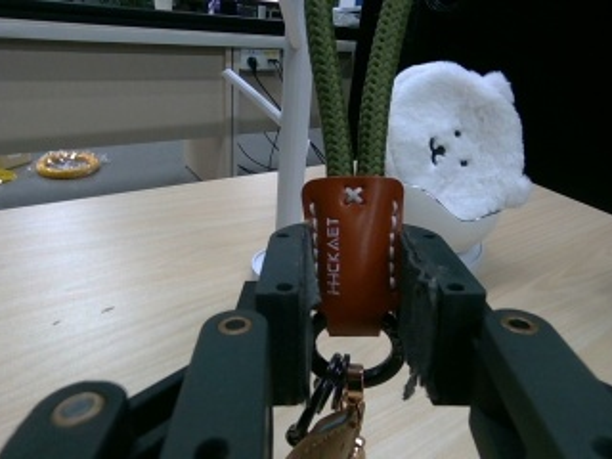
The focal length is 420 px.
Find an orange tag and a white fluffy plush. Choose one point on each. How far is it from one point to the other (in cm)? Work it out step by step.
Orange tag: pixel (352, 205), depth ~ 9.6 cm
White fluffy plush: pixel (454, 142), depth ~ 35.5 cm
Offset in the image plane ~ 12.7 cm
Depth offset = 35.5 - 9.6 = 25.9 cm
Total distance = sqrt(offset in the image plane**2 + depth offset**2) = sqrt(12.7**2 + 25.9**2) = 28.8 cm
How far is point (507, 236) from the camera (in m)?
0.474
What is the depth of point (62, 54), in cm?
124.5
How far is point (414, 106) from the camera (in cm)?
34.5
